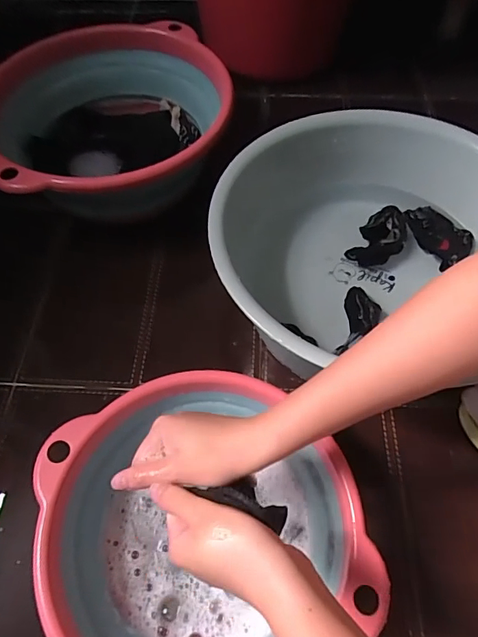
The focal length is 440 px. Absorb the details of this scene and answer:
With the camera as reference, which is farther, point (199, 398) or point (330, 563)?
point (199, 398)

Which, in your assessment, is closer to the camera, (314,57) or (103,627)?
(103,627)

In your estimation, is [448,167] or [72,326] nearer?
[448,167]

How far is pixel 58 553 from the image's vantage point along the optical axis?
1.325ft

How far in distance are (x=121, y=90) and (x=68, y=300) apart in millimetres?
372

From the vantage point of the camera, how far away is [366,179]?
24.89 inches

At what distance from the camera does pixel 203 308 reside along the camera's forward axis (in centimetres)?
75.2

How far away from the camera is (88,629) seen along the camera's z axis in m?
0.362

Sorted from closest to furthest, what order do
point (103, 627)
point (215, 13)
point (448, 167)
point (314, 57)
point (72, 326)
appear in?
1. point (103, 627)
2. point (448, 167)
3. point (72, 326)
4. point (215, 13)
5. point (314, 57)

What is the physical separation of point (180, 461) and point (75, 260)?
0.497m

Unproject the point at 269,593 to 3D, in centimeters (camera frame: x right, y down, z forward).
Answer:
(1.6, 15.0, 24.1)

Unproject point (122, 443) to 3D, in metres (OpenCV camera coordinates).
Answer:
(-0.120, 0.129, 0.455)

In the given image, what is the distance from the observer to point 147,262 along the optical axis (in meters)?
0.708

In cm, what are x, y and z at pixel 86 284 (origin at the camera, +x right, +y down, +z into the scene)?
(-25.7, -5.8, 74.3)

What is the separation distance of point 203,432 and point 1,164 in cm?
44.0

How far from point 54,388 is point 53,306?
0.267 metres

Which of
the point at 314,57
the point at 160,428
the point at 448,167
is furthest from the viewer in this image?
the point at 314,57

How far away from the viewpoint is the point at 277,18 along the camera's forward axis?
1000 mm

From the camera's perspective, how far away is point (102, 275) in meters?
0.731

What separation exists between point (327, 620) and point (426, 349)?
0.170 m

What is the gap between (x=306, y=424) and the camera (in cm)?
30.6

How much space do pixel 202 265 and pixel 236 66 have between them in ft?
2.554

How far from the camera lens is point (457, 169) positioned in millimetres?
587
